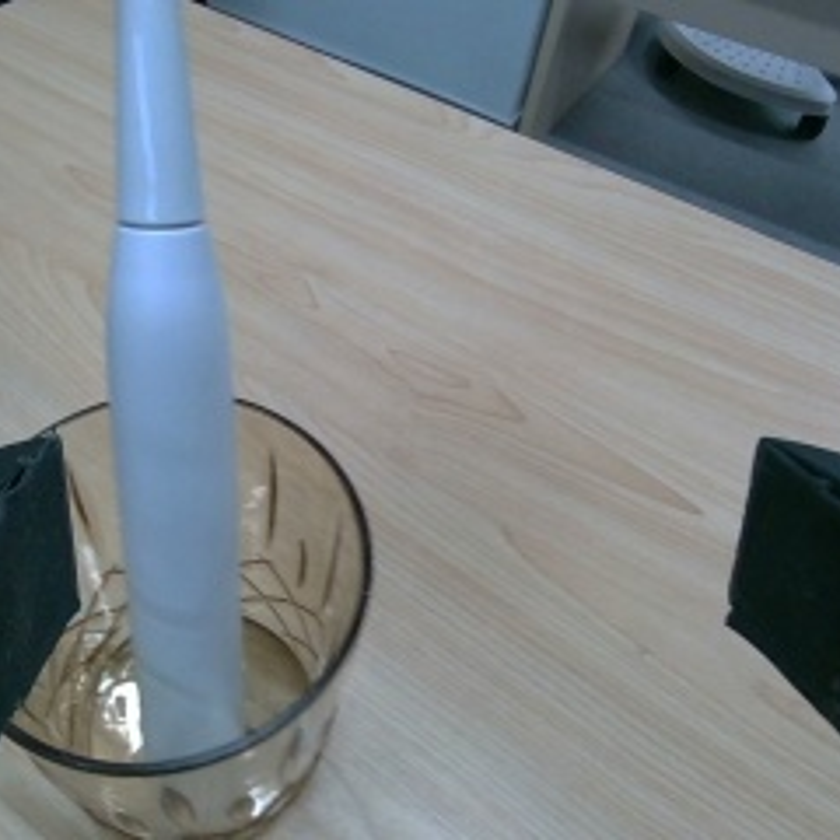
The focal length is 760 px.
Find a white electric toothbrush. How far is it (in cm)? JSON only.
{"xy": [173, 407], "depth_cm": 13.5}
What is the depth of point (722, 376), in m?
0.318
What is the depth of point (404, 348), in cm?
31.5
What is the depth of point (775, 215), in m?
1.370
